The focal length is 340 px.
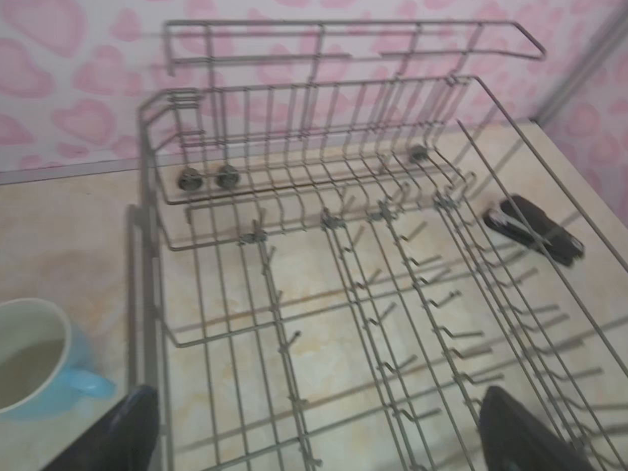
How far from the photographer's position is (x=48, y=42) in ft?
1.20

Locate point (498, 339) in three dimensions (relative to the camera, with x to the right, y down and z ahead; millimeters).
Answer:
(251, 130, 468)

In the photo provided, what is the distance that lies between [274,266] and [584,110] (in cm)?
73.8

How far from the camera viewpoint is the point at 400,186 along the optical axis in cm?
56.2

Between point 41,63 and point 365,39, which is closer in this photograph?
point 41,63

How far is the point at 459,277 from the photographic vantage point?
50.5 cm

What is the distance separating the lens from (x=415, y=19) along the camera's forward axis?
0.49 metres

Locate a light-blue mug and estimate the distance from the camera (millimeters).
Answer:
(17,360), 334 millimeters

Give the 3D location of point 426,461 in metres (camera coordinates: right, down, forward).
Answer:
(0.123, 0.227, 0.381)

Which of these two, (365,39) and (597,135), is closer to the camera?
(365,39)

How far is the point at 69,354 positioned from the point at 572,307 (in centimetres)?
63.9

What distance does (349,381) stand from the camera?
1.334ft

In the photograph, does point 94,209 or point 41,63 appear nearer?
point 41,63

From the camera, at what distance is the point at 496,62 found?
610 mm

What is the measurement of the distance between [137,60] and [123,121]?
0.09m

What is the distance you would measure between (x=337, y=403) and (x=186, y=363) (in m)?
0.17

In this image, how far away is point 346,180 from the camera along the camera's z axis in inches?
21.74

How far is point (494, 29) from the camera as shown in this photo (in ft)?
1.79
